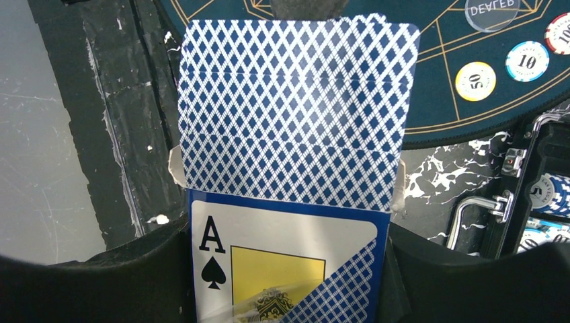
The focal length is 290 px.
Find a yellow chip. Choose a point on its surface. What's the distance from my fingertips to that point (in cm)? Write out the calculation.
Where the fingertips would meet: pixel (281, 201), depth: about 14.9 cm
Yellow chip: pixel (476, 79), depth: about 30.4 cm
Ahead = object depth - fingertip depth = 30.4 - 14.9 = 15.5 cm
Right of the fingertips: about 20.3 cm
Down from the fingertips: about -10.9 cm
Total distance = sqrt(ahead^2 + right^2 + down^2) = sqrt(15.5^2 + 20.3^2 + (-10.9)^2) = 27.8 cm
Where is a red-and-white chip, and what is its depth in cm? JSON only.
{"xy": [554, 38], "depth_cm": 29.2}
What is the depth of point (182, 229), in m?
0.098
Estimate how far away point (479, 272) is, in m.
0.045
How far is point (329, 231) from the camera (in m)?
0.085
